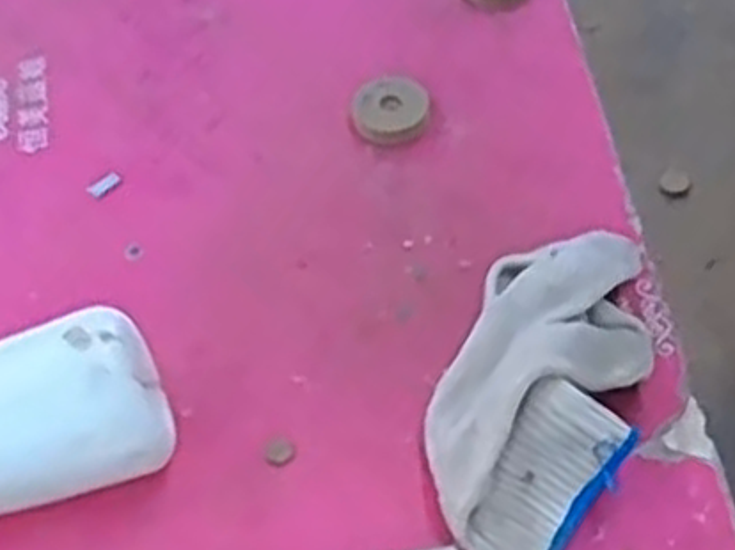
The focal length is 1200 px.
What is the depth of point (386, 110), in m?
0.547
